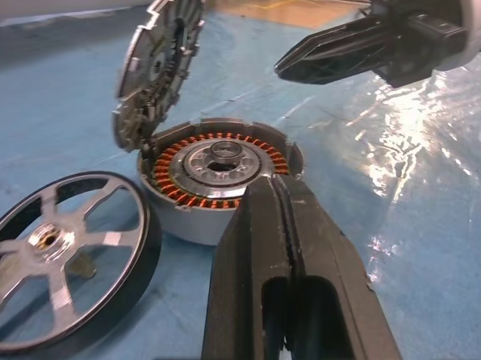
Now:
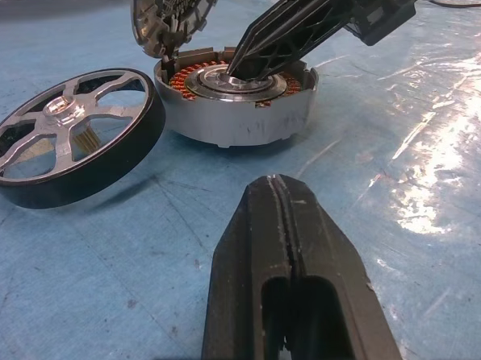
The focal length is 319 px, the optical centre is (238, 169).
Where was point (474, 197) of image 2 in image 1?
[460, 262]
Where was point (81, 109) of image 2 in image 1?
[71, 238]
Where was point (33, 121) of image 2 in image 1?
[14, 252]
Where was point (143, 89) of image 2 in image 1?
[133, 201]
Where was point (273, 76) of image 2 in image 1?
[260, 157]
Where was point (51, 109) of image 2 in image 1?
[35, 242]
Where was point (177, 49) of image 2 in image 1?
[154, 132]
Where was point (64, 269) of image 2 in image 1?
out of view
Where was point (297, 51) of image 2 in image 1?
moved
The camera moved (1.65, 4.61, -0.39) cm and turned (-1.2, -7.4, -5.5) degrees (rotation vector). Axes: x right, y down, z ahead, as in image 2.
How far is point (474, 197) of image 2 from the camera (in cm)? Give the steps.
In image 1: (460, 262)
Lens distortion: small
Corrected for the turn = (460, 262) rotated by (1.2, 7.4, 5.5) degrees = (514, 289)
Parallax in y = 289 - 197 = 92 px
Pixels from centre = 289 - 169 = 120 px
Depth = (focal length * move down - pixels from centre * move ahead) / parallax = (319 * 4.61 - 120 * (-0.39)) / 92 = (1470.59 - (-46.8)) / 92 = 1517.39 / 92 = 16.5 cm
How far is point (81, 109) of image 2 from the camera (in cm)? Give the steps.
In image 1: (71, 238)
Lens distortion: small
Corrected for the turn = (71, 238) rotated by (1.2, 7.4, 5.5) degrees = (116, 214)
Parallax in y = 214 - 109 = 105 px
Pixels from centre = 214 - 169 = 45 px
Depth = (focal length * move down - pixels from centre * move ahead) / parallax = (319 * 4.61 - 45 * (-0.39)) / 105 = (1470.59 - (-17.55)) / 105 = 1488.14 / 105 = 14.2 cm
